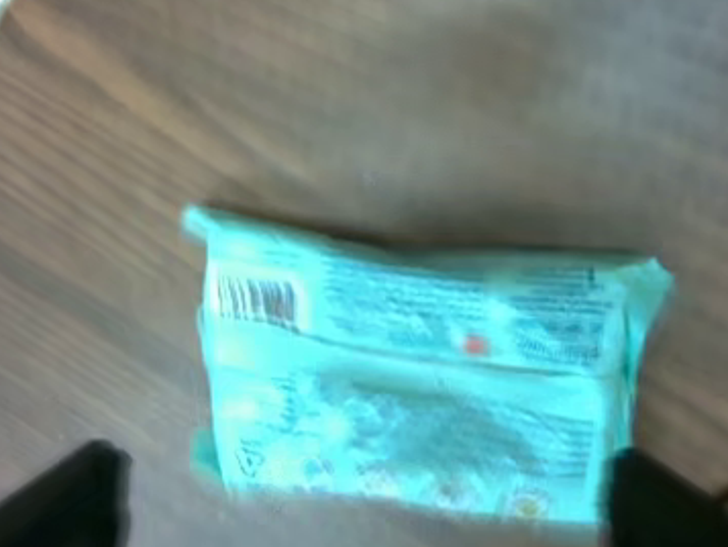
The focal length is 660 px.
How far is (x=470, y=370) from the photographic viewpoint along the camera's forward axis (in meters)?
0.170

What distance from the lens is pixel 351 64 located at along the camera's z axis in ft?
0.584

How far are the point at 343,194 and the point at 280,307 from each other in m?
0.036

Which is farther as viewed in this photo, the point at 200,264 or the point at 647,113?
the point at 200,264

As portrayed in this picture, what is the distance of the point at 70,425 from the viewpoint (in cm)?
22.5

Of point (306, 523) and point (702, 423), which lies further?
point (306, 523)

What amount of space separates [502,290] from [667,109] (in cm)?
6.4

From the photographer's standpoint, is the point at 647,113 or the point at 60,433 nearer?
the point at 647,113

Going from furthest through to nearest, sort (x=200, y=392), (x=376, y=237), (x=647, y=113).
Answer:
1. (x=200, y=392)
2. (x=376, y=237)
3. (x=647, y=113)

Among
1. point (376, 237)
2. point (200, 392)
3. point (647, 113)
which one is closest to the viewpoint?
point (647, 113)

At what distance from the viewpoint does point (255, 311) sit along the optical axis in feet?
0.594

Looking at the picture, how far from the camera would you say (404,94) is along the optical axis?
0.177 meters

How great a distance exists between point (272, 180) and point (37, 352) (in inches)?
3.98

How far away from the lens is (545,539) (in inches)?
7.85

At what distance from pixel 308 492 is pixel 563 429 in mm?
86

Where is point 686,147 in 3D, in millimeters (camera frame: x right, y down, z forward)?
(83, -32, 166)

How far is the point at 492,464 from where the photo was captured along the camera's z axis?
17.7 cm

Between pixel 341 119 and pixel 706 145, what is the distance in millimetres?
96

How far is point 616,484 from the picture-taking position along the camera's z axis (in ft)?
0.302

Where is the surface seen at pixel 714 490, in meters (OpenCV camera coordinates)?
(0.098, 0.061, 0.186)

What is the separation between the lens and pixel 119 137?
7.77 inches

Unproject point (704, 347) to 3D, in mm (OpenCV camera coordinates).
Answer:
(92, 20, 177)

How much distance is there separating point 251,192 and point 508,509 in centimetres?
11.4
